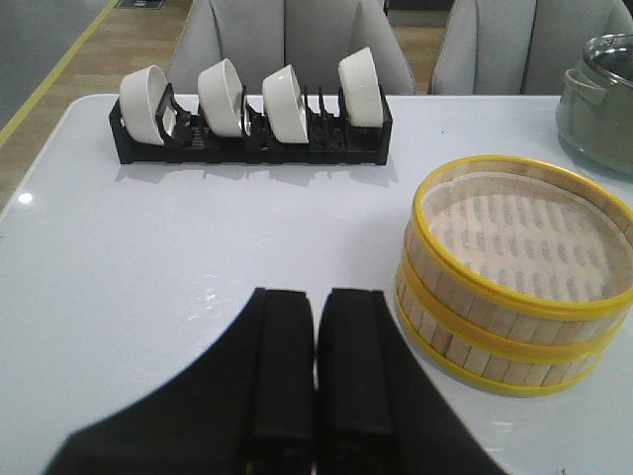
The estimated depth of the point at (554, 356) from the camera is 42.3 centimetres.
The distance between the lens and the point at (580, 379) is 47.0 centimetres.
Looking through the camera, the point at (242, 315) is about 10.1 centimetres away.
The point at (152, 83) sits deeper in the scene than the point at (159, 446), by 64.4 centimetres.
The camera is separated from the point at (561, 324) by 39.4 centimetres.
